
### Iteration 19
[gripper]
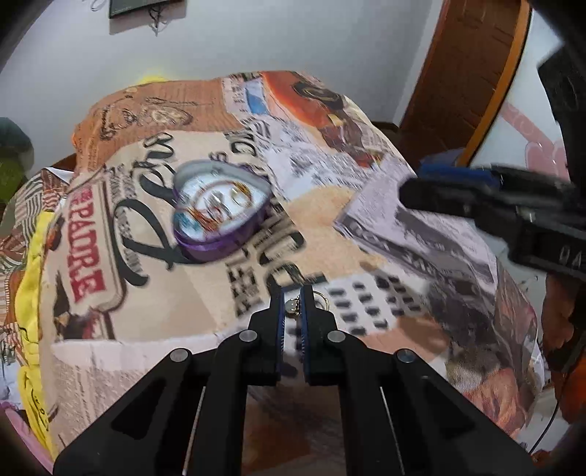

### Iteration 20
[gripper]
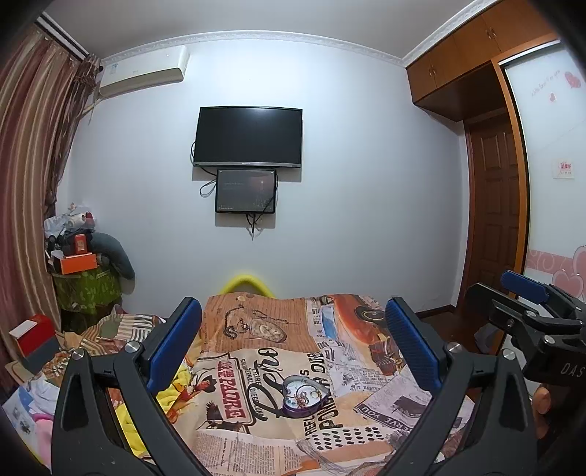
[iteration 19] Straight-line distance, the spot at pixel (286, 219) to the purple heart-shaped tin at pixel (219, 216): 6.2 cm.
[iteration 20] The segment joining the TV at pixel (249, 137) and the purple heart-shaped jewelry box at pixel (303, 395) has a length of 145.7 cm.
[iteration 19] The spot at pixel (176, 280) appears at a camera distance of 16.8 cm.
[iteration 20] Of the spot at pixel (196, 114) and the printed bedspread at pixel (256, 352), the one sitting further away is the spot at pixel (196, 114).
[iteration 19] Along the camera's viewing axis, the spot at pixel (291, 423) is 8.4 cm out.
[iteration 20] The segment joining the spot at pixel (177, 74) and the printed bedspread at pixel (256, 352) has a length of 191.0 cm.
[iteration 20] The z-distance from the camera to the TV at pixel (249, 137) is 139.5 cm.
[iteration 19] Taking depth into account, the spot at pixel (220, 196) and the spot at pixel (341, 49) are 162.2 cm apart.
